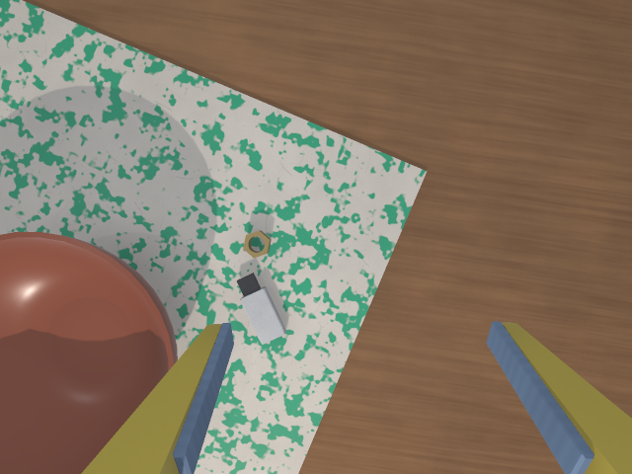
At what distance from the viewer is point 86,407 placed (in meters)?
0.226

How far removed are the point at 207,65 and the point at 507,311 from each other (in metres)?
0.266

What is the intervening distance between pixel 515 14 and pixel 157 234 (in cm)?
28.4

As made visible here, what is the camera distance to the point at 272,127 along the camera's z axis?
22.6cm

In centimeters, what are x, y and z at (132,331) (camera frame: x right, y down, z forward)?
(-12.4, 6.4, 22.7)

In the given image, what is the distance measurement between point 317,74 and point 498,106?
0.125 metres

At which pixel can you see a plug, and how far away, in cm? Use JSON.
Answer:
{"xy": [261, 309], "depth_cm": 22.3}

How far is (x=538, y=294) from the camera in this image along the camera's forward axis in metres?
0.234

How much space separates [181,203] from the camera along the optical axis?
0.228m

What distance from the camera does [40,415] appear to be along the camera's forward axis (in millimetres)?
219

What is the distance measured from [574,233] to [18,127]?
385mm

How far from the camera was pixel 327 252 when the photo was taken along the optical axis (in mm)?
230

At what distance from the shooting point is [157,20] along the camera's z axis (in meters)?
0.225

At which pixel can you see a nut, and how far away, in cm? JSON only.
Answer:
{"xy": [249, 247], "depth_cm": 22.3}

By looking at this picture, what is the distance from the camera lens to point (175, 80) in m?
0.224

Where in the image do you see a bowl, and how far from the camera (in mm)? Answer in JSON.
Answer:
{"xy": [72, 351], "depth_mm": 228}

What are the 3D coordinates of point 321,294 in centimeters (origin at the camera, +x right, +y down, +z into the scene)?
(0.4, 4.0, 23.1)
